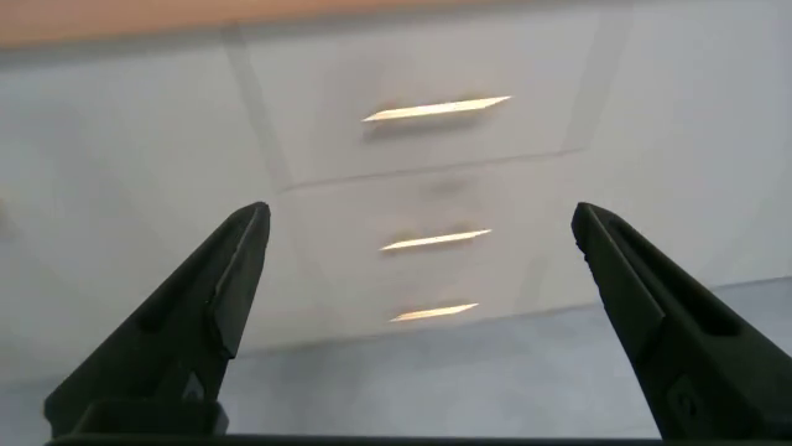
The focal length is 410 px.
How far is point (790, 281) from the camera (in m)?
0.993
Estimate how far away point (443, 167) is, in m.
0.553
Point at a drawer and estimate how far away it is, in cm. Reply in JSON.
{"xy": [339, 69], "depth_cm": 43.1}
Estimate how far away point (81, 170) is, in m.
0.467
